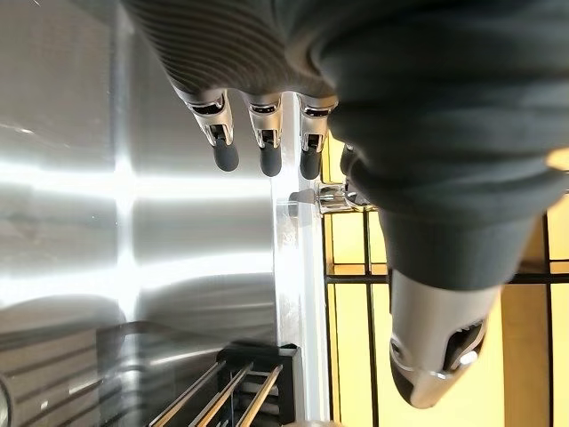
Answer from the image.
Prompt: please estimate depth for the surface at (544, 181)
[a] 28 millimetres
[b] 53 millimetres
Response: [b]

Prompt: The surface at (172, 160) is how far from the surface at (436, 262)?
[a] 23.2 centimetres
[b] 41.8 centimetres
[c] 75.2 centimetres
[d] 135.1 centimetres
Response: [b]

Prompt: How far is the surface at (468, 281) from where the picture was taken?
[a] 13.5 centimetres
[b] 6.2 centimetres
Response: [b]

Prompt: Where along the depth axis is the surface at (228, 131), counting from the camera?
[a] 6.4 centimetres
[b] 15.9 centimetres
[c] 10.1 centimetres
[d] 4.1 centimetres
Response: [b]

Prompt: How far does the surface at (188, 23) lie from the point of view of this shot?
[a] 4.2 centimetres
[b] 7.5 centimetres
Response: [b]

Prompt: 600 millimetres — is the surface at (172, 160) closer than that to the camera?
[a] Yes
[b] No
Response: [a]

